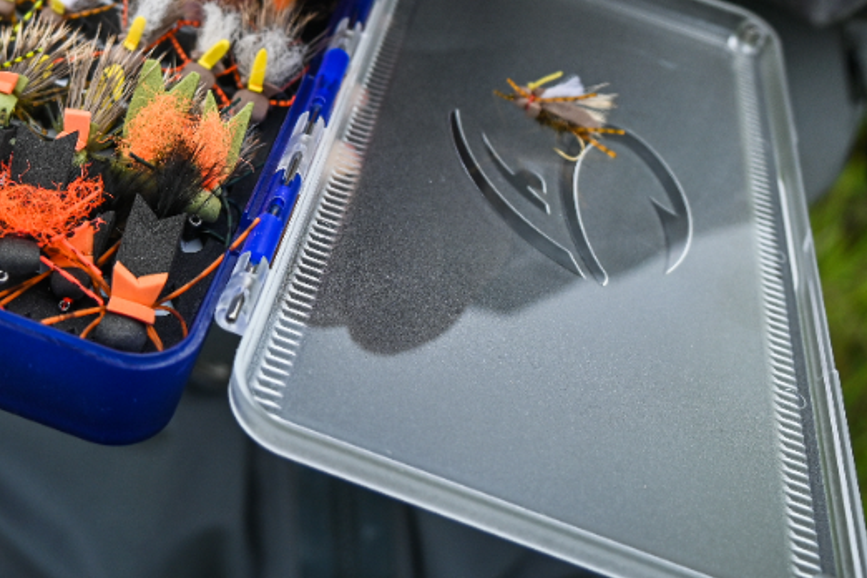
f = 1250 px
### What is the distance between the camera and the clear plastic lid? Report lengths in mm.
189 millimetres

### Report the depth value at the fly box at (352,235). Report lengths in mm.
193 millimetres

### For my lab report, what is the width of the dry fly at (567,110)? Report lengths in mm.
13 millimetres

